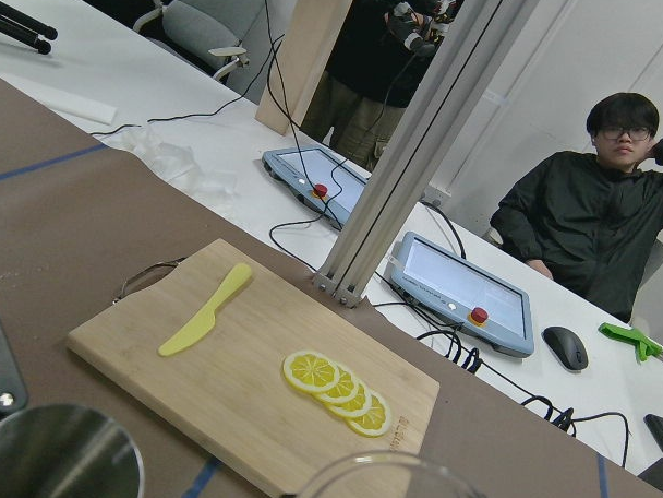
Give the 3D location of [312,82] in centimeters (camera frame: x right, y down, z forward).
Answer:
(-4.8, -41.7, 126.4)

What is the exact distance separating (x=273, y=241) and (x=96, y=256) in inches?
14.96

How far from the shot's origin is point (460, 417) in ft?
1.951

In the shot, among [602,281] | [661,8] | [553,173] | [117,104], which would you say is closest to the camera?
[117,104]

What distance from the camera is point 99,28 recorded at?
4.422 ft

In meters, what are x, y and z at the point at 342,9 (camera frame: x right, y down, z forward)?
(0.027, -0.557, 1.169)

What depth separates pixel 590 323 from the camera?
46.45 inches

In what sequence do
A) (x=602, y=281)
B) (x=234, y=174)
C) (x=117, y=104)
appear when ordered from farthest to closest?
(x=602, y=281) → (x=117, y=104) → (x=234, y=174)

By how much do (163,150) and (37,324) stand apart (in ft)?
1.544

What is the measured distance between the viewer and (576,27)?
2.082m

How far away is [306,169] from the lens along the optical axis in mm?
1132

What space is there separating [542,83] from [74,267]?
2195mm

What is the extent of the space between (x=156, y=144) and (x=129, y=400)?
1.812 ft

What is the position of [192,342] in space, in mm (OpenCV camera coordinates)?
(-135, 91, 493)

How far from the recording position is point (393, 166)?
569 millimetres

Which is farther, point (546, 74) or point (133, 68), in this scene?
point (546, 74)

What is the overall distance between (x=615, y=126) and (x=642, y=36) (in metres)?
0.747

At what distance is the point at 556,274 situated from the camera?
1.552m

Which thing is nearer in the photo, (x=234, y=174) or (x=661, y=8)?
(x=234, y=174)

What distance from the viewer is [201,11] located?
90.52 inches

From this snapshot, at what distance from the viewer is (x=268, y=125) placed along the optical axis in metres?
1.297

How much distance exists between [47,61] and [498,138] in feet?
6.235

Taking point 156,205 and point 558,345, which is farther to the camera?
point 558,345
